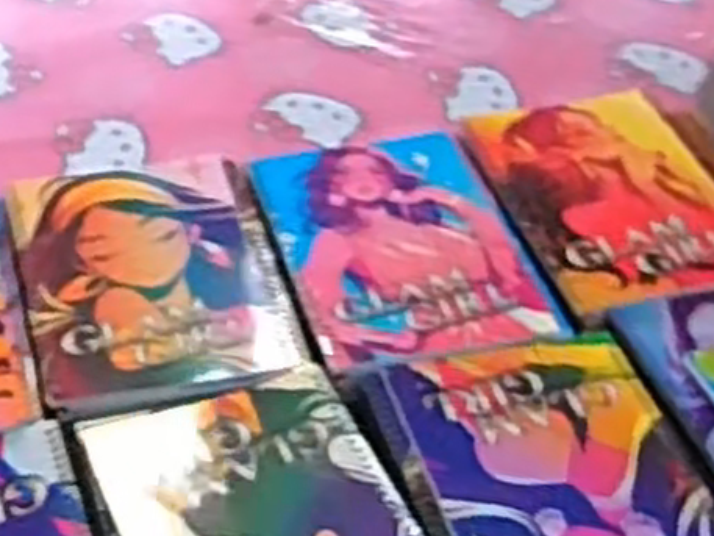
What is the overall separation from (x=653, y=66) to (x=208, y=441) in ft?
2.062

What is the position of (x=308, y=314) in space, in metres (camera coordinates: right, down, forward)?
(-0.030, 0.029, 0.741)

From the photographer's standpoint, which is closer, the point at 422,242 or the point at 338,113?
the point at 422,242

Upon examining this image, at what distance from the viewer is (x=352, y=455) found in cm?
66.2

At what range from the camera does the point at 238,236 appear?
777 mm

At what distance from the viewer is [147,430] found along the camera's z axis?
0.659m

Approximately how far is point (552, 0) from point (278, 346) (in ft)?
1.836

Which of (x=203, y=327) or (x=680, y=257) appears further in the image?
(x=680, y=257)

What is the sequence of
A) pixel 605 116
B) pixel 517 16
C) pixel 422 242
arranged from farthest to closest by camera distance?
pixel 517 16, pixel 605 116, pixel 422 242

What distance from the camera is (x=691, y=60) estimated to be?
1.114 meters

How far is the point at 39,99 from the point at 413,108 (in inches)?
12.16

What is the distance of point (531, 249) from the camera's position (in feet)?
2.651

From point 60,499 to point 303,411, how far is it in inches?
5.82

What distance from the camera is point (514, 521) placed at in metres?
0.645

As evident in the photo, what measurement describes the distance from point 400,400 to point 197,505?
0.458 ft

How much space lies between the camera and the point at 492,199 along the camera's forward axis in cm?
83.4

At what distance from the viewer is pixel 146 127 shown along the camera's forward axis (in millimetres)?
967

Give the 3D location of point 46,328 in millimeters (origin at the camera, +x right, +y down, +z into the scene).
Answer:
(-186, 36, 702)

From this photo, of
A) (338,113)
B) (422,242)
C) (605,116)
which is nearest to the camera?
(422,242)

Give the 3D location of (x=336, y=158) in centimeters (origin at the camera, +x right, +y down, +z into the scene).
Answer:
(-1.5, -7.6, 85.6)

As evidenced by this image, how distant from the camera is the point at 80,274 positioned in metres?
0.739

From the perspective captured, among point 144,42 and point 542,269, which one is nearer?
point 542,269

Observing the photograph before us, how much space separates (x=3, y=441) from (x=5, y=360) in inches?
2.34
